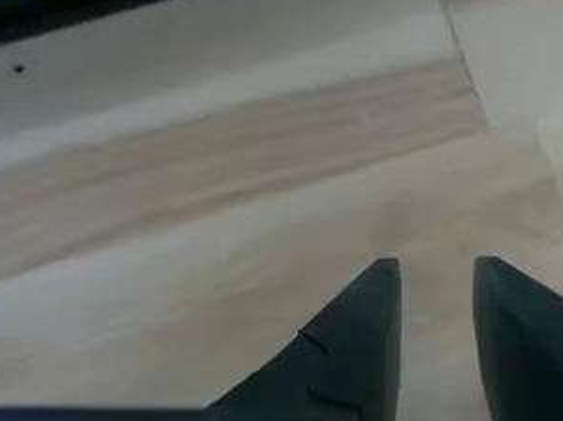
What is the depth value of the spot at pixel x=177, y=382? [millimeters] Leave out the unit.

133

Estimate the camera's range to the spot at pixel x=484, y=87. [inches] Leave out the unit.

5.3

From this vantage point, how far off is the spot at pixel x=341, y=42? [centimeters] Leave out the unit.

14.1

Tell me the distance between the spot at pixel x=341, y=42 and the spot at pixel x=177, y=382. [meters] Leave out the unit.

0.083

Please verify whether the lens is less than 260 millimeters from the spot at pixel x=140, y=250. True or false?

true

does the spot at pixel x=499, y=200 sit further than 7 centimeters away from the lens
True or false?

true

